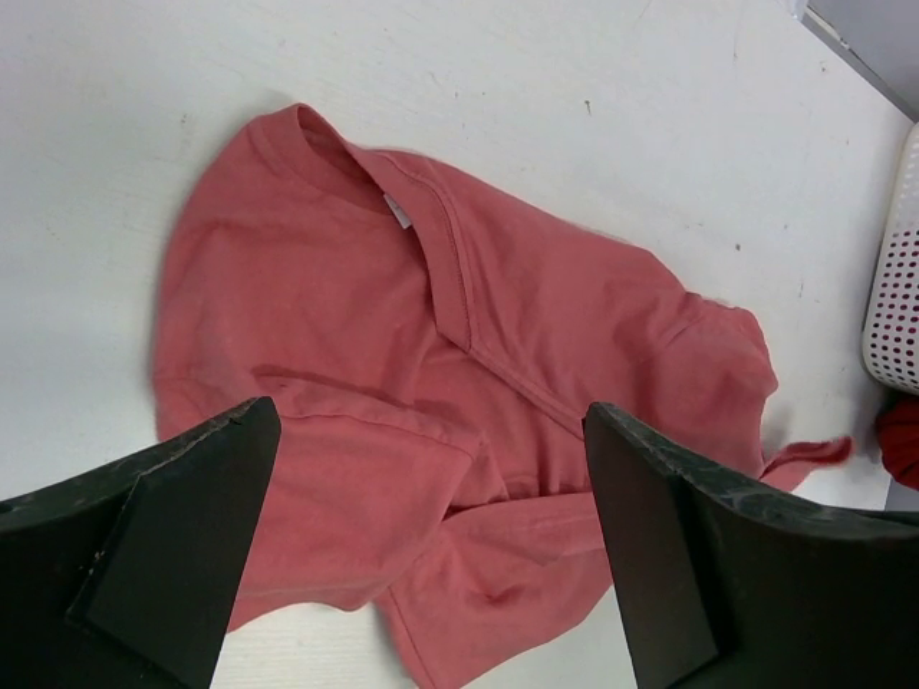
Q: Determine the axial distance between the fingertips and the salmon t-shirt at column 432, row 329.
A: about 156 mm
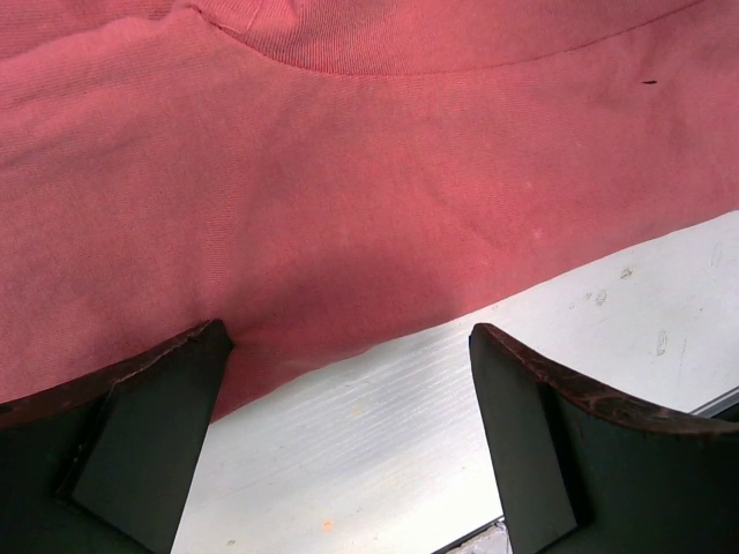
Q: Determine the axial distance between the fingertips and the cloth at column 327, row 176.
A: about 31 mm
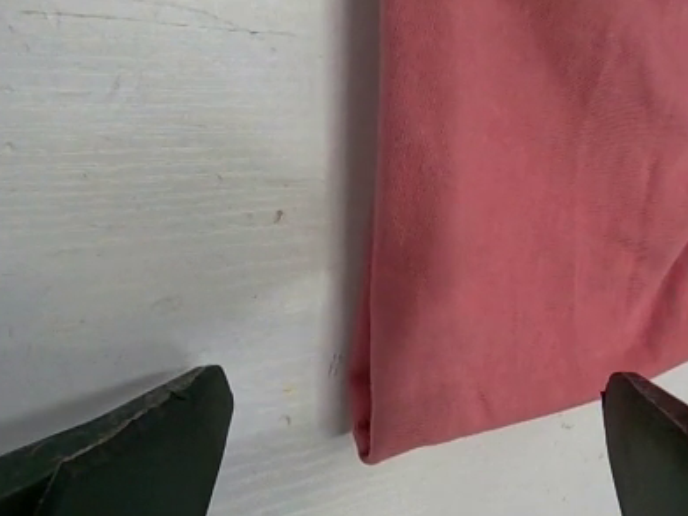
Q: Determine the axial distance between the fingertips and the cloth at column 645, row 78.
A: about 90 mm
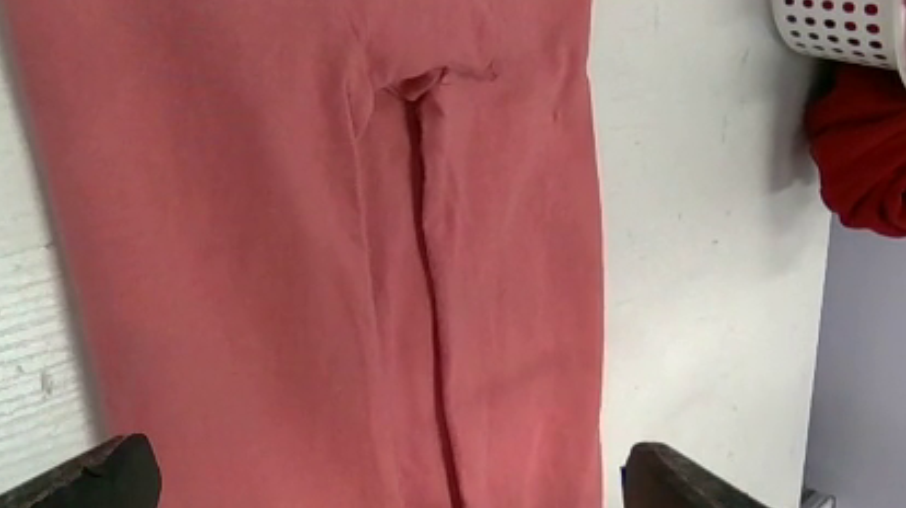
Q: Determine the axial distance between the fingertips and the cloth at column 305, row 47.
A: about 182 mm
